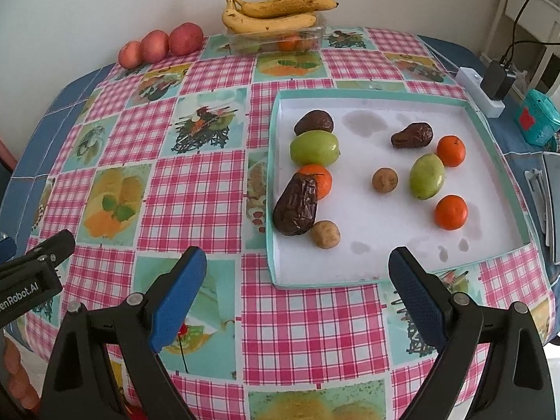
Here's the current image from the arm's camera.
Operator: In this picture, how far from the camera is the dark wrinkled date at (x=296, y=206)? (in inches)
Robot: Approximately 7.8 in.
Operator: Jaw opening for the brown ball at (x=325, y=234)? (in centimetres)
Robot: I'd say 2.5 cm.
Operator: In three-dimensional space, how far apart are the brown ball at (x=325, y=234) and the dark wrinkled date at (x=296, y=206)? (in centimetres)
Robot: Approximately 3.5 cm.
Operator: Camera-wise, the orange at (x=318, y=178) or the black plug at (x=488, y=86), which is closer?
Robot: That's the orange.
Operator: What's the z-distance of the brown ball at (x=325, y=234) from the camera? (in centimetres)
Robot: It's roughly 20.1 cm from the lens.
